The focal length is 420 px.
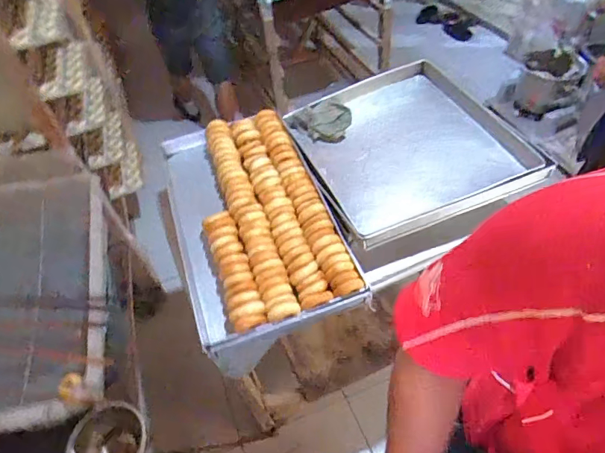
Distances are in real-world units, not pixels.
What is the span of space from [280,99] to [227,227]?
5.177 feet

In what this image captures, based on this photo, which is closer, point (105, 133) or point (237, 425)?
point (237, 425)

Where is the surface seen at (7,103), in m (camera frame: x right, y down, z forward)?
(-0.817, -0.341, 1.137)

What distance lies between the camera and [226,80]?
8.186 feet

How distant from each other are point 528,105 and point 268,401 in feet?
6.232

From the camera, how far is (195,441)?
1.414 m

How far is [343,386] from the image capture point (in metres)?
1.441

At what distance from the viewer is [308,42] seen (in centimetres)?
273.6

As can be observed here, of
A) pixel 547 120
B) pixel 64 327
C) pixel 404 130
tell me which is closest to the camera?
pixel 64 327

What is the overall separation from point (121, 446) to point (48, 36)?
4.711ft

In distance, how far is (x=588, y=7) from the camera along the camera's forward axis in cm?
183.4

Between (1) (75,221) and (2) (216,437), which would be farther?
(2) (216,437)

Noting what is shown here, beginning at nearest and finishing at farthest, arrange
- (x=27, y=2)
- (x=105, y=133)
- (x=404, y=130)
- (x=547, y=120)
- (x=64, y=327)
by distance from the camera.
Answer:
(x=64, y=327) < (x=404, y=130) < (x=27, y=2) < (x=105, y=133) < (x=547, y=120)

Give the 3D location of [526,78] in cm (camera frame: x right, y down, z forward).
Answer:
(112.8, -74.8, 218.1)

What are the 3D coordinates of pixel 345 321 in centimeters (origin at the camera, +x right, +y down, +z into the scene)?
(14.9, 32.9, 146.9)

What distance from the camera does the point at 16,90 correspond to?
1.120m

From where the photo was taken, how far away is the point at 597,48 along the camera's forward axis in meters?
1.945

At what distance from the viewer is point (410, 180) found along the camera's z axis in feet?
3.531

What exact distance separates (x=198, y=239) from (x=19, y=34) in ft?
3.470

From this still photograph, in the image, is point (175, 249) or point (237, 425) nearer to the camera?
point (175, 249)

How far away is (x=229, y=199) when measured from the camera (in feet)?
3.462

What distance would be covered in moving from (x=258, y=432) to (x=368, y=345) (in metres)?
0.495

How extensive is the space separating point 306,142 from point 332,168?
124 millimetres
